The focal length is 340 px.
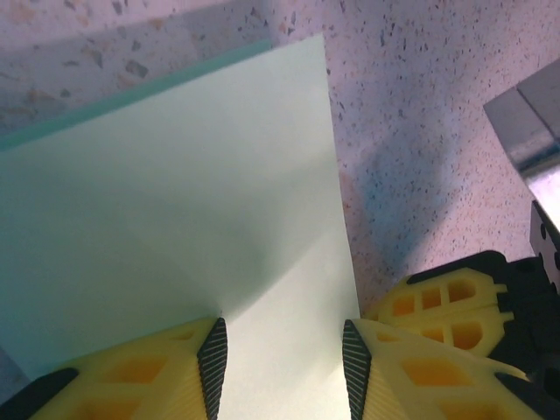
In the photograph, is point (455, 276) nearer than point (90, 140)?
No

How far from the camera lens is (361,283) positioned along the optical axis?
151 millimetres

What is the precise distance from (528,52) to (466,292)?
0.211 metres

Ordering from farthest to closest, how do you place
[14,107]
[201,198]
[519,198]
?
[519,198]
[201,198]
[14,107]

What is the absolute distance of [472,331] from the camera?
0.115 metres

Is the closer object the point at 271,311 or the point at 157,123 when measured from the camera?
the point at 157,123

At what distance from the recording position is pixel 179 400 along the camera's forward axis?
0.056 metres

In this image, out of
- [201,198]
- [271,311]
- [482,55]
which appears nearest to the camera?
[201,198]

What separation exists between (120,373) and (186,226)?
0.038 m

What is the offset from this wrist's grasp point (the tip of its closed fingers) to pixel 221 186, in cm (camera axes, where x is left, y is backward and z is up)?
(1.7, -0.2, 4.1)

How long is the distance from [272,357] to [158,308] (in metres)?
0.051

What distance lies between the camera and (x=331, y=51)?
11.6 cm

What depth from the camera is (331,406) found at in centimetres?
14.9

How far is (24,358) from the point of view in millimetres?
70

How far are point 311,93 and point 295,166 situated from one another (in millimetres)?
25

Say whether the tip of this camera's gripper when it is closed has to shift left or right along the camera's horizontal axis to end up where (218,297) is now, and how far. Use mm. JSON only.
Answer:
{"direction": "left", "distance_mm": 19}

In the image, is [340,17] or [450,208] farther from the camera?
[450,208]

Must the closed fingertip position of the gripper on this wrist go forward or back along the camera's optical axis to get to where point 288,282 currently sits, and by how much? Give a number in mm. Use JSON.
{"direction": "forward", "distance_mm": 26}

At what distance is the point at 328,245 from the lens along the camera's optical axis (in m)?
0.131

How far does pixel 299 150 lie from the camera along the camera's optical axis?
114 millimetres

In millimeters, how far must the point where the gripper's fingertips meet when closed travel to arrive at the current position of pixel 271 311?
23

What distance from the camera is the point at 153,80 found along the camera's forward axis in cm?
8.1

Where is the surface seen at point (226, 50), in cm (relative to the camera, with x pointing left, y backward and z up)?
(1.4, -9.1, 4.3)

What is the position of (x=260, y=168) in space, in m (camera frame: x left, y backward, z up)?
(0.006, -0.103, 0.012)

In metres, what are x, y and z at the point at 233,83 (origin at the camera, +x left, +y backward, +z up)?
(0.013, -0.094, 0.035)

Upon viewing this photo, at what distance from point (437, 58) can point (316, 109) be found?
8.7 centimetres

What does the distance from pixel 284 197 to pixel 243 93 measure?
35mm
